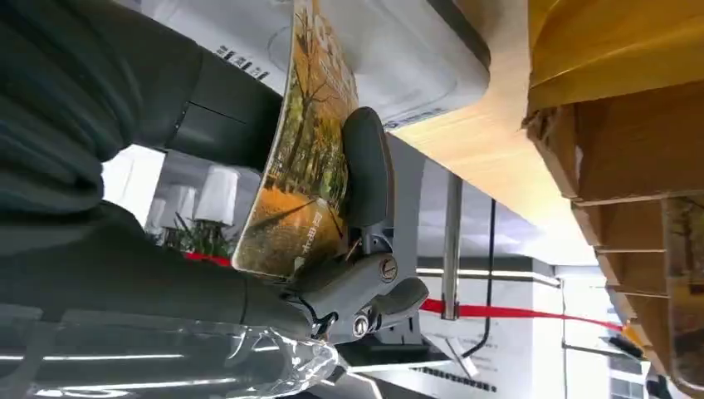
i need the depth for the point at (364, 362)
In cm, please. Answer: 105.1 centimeters
please estimate depth for the point at (376, 362)
In cm, please. Answer: 107.3 centimeters
distance from the point at (364, 362) to the point at (376, 362) in cm? Answer: 4.4 centimeters
